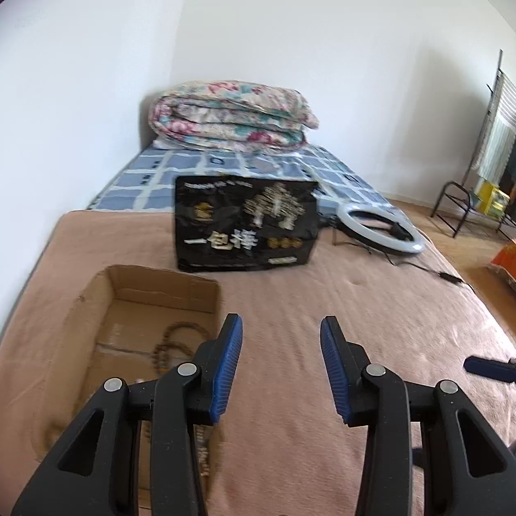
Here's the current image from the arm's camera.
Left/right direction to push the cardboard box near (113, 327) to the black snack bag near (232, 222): right.
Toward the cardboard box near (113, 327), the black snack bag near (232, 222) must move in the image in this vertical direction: down.
